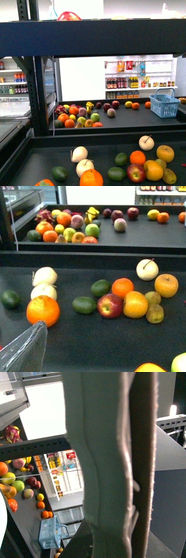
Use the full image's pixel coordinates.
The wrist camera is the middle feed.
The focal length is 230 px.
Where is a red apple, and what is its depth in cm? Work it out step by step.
Pixel: (110, 305)
Edges: (97, 305), (122, 305)
Span in the image = 122 - 97 = 25 px
Actual span ~ 8.0 cm
Distance = focal length * actual span / span in the image = 230 * 8.0 / 25 = 73.6 cm
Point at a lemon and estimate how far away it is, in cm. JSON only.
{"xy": [153, 213], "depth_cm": 158.3}
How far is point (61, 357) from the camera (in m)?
0.610
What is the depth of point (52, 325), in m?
0.708
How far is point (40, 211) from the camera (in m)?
1.551
